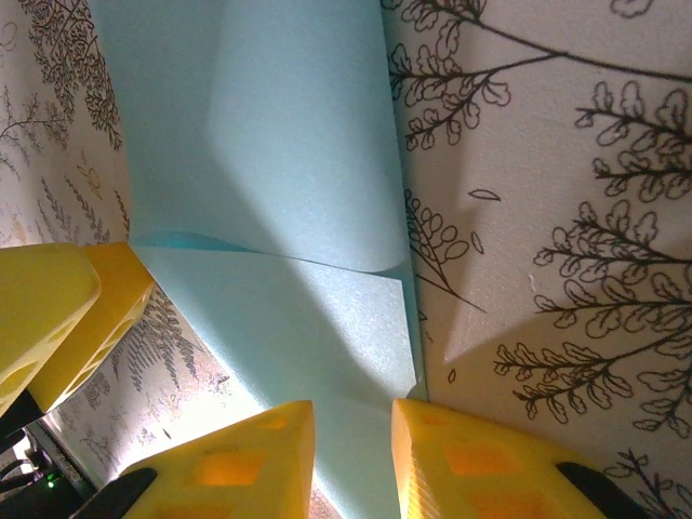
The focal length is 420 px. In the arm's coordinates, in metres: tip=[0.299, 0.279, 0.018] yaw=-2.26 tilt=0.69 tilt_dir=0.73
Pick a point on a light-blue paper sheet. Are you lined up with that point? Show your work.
Light-blue paper sheet: at (255, 102)
Where the gripper would land if lowered straight down: (366, 409)
Gap right in the image ~ -0.028 m
Gap up in the image ~ 0.067 m
Image right, in the arm's axes = (cos(yaw), sin(yaw)) = (cos(-2.26), sin(-2.26)) = (-0.636, -0.772)
Image up, in the arm's axes = (-sin(yaw), cos(yaw)) = (0.772, -0.636)
Move = gap right * image right + gap up * image up = -0.028 * (-0.636, -0.772) + 0.067 * (0.772, -0.636) = (0.070, -0.021) m
New position = tip + move = (0.299, 0.279) + (0.070, -0.021) = (0.369, 0.258) m
Distance to move = sqrt(0.070**2 + (-0.021)**2) = 0.073 m
Lined up (within 0.02 m)? 0.073 >= 0.02, so no
